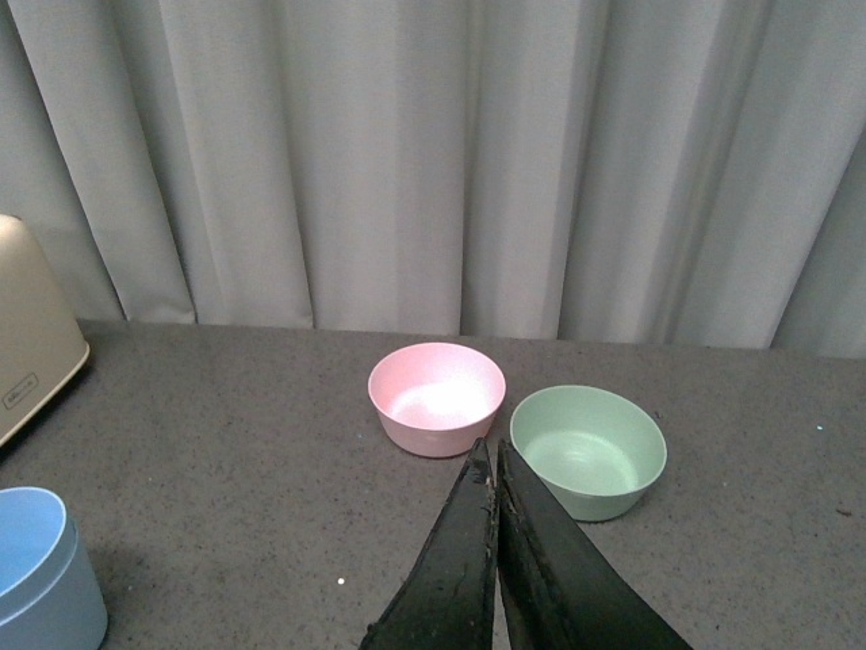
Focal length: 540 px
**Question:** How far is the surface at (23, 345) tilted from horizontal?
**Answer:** 88°

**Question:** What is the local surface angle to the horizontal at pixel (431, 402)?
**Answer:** 5°

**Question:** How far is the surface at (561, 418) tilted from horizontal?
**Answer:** 72°

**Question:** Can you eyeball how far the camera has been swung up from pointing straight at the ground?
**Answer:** 58°

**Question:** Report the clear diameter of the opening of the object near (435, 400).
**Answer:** 5 inches

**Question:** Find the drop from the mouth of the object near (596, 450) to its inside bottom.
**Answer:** 2 inches

